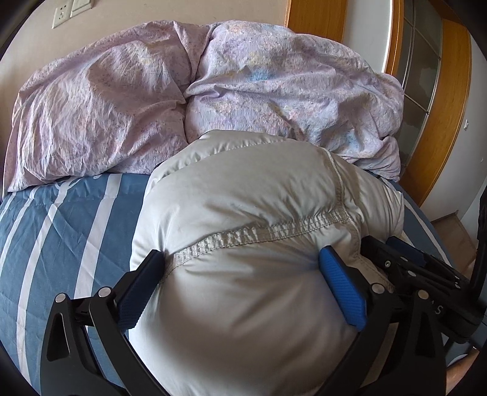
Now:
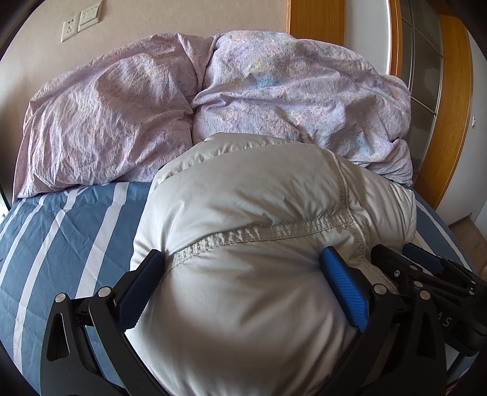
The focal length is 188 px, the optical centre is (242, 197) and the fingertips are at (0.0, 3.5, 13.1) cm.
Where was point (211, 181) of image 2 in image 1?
[209, 181]
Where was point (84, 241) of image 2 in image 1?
[78, 238]
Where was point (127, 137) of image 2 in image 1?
[119, 128]
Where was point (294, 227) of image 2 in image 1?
[291, 226]
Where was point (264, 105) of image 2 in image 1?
[257, 98]
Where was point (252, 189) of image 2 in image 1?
[250, 189]
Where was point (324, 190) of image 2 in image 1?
[320, 187]
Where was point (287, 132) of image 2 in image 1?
[280, 127]
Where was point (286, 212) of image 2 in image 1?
[284, 211]
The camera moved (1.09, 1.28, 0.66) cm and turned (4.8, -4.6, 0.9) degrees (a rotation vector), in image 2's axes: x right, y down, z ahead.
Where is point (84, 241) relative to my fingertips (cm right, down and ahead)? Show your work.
Same point in image 1: (78, 238)
Lens distortion: too large to triangulate
Depth ≈ 19.6 cm
Right of the camera ≈ -23.3 cm
Down from the camera ≈ 6.4 cm
From the fingertips = (right, down, depth) - fingertips = (-23.3, 6.4, 19.6) - (0.0, 3.5, 13.1) = (-23.3, 2.9, 6.5) cm
Between the fingers? no
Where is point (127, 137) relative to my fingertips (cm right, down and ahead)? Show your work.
Same point in image 1: (119, 128)
Lens distortion: too large to triangulate
Depth ≈ 26.0 cm
Right of the camera ≈ -19.4 cm
Down from the camera ≈ -10.2 cm
From the fingertips = (right, down, depth) - fingertips = (-19.4, -10.2, 26.0) - (0.0, 3.5, 13.1) = (-19.4, -13.7, 12.9) cm
Between the fingers? no
